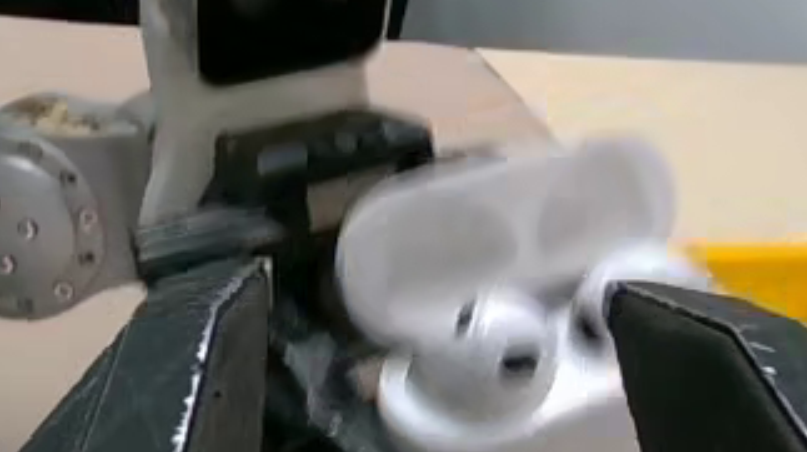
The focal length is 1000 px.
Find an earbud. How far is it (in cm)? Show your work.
Pixel: (483, 368)
Edges: (437, 404), (546, 317)
Size in the image = sqrt((546 - 437)^2 + (404 - 317)^2) = 139 px
Actual size ≈ 1.8 cm
Distance = focal length * actual size / size in the image = 1000 * 1.8 / 139 = 12.9 cm
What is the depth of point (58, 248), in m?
0.26
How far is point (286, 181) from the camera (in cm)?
17.8
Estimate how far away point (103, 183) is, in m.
0.26
